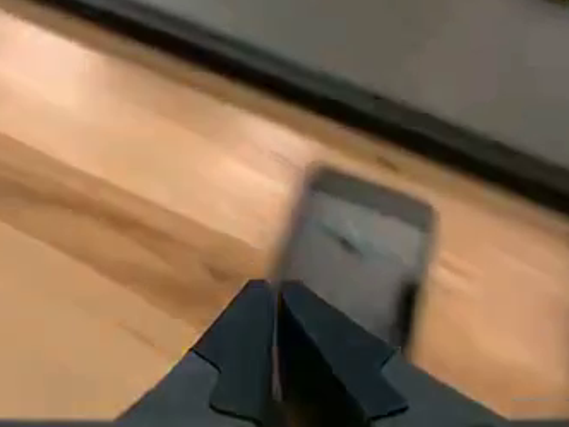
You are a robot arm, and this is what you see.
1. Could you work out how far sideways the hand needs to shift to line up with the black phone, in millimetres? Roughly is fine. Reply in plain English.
Maybe 54 mm to the right.
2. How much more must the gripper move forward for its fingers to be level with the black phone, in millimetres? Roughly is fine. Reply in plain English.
164 mm more.
